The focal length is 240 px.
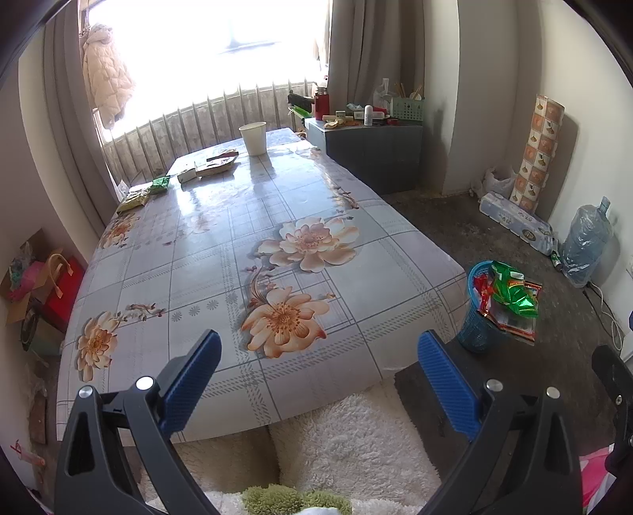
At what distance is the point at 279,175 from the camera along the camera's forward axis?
0.476 m

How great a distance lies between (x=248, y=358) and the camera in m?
0.207

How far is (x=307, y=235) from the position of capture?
325 mm

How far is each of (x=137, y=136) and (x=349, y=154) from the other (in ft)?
6.185

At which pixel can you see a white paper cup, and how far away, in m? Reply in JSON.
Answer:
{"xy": [254, 138], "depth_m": 0.557}

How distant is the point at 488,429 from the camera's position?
1.70 inches

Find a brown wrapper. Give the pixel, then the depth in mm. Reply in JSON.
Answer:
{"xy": [217, 166], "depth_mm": 523}

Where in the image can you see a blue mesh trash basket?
(477, 333)

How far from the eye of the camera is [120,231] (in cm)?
39.9

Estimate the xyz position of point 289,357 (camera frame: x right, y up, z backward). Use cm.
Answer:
(-2.4, -8.1, -20.7)

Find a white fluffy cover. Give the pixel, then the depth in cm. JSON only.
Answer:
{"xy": [356, 436], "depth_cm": 16.6}

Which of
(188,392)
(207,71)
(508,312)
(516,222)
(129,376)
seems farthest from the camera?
(207,71)

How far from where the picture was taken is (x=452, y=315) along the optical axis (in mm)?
232

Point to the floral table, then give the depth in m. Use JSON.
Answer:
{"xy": [237, 254], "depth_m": 0.310}

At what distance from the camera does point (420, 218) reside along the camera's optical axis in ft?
3.572

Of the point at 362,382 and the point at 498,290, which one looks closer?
the point at 362,382

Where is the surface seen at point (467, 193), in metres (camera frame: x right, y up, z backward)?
(0.950, 0.458, -1.272)

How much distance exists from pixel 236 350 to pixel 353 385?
0.113 m

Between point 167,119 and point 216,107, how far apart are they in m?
0.441

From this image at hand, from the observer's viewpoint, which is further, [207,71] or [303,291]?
[207,71]

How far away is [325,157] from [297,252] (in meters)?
0.332

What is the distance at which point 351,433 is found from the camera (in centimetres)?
16.8

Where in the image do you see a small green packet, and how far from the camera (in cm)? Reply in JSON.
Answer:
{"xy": [160, 183], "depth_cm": 51.0}
